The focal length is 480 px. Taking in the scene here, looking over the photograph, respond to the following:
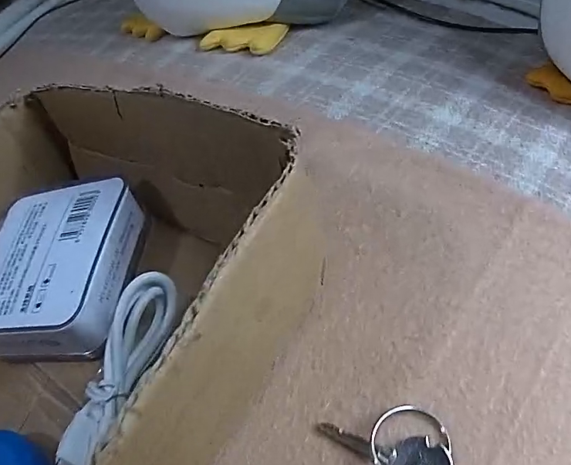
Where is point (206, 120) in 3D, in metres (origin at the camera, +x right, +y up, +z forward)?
(-0.025, 0.035, 0.142)

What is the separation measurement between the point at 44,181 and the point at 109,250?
3.64 inches

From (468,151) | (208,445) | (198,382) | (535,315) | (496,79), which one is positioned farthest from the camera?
(496,79)

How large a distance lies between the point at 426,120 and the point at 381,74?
4.7 cm

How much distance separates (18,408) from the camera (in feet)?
0.53

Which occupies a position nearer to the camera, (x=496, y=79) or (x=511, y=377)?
(x=511, y=377)

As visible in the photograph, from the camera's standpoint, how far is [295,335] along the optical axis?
0.519 feet

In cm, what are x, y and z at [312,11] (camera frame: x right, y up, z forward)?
(1.0, 14.2, 28.2)

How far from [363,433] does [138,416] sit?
7.7 cm

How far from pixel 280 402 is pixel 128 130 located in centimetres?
11.6

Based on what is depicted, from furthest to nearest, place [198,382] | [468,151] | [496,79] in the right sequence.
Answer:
1. [496,79]
2. [468,151]
3. [198,382]

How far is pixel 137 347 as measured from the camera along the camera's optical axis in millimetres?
144

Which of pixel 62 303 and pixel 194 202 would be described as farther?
pixel 194 202

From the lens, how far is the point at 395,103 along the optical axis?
9.13 inches

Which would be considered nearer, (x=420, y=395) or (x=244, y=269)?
(x=244, y=269)

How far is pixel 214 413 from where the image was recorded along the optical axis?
120 millimetres

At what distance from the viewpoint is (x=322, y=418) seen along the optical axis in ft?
0.46

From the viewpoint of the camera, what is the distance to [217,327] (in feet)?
0.34

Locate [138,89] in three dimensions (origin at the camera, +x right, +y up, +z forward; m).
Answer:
(-0.051, 0.052, 0.155)

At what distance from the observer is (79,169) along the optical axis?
0.23 m

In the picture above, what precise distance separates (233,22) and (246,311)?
24.1 cm

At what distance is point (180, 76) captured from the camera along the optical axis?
0.29m

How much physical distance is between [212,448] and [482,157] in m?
0.16
